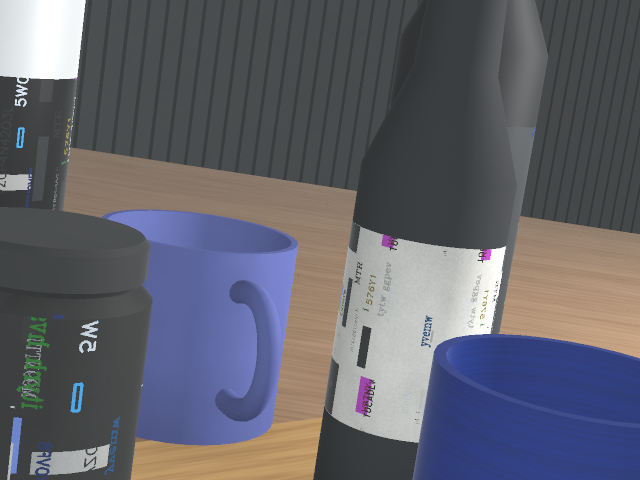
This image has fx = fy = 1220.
the spot at x=242, y=478 distance from lens = 50 centimetres
the mug at pixel x=212, y=325–the spot at x=207, y=51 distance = 271 centimetres
far object the mug at pixel x=212, y=325 vs the spot at x=618, y=272 = The spot at x=618, y=272
distance camera to the spot at x=499, y=55 = 45 centimetres
depth to the spot at x=98, y=103 = 305 centimetres
depth margin the spot at x=582, y=115 over the spot at x=207, y=51 = 74 centimetres
camera range to the spot at x=495, y=158 = 45 centimetres
